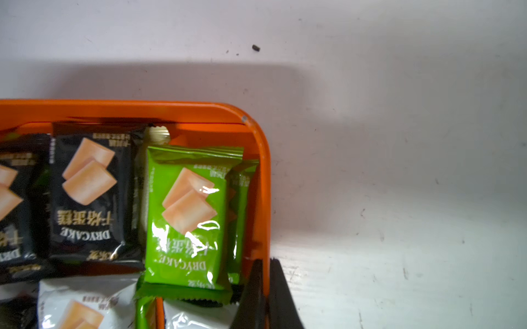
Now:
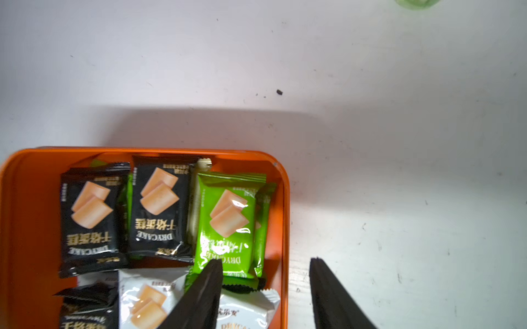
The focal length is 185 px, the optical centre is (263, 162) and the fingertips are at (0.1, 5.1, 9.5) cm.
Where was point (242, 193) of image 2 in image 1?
[207, 173]
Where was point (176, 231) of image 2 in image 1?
[115, 227]
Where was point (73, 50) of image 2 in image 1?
out of view
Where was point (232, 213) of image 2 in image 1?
[193, 201]
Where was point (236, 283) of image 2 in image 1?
[200, 297]
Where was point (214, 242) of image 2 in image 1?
[169, 242]
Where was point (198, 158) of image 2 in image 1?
[147, 125]
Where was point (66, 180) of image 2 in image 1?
out of view
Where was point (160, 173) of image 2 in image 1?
[89, 146]
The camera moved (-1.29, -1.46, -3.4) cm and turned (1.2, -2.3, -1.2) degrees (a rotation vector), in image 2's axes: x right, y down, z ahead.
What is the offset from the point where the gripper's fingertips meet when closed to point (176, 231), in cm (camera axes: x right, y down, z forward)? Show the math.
Same point in image 1: (115, 227)
Lens distortion: small
With the camera's turn undone = (115, 227) rotated by (-1.2, 2.3, 1.2) degrees = (124, 226)
Shift in x = 124 − 176 = -52 px
Pixels from centre = 124 − 263 = -139 px
Depth = (focal length × move right − pixels from centre × move ahead) / shift = (185 × (-1.29) − (-139) × (-3.4)) / (-52) = (-238.65 − 472.6) / (-52) = -711.25 / (-52) = 13.7 cm
Right of the camera ≈ -6.4 cm
Down from the camera ≈ 4.7 cm
From the fingertips = (right, down, depth) − fingertips = (-6.4, 4.7, 13.7) − (0.1, 5.1, 9.5) = (-6.5, -0.4, 4.2) cm
Between the fingers? no
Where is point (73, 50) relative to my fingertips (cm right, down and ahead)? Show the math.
Same point in image 1: out of view, so can't triangulate
Depth by eye ≈ 17.1 cm
Right of the camera ≈ -17.6 cm
Down from the camera ≈ -9.7 cm
From the fingertips = (right, down, depth) − fingertips = (-17.6, -9.7, 17.1) − (0.1, 5.1, 9.5) = (-17.7, -14.8, 7.6) cm
Between the fingers? no
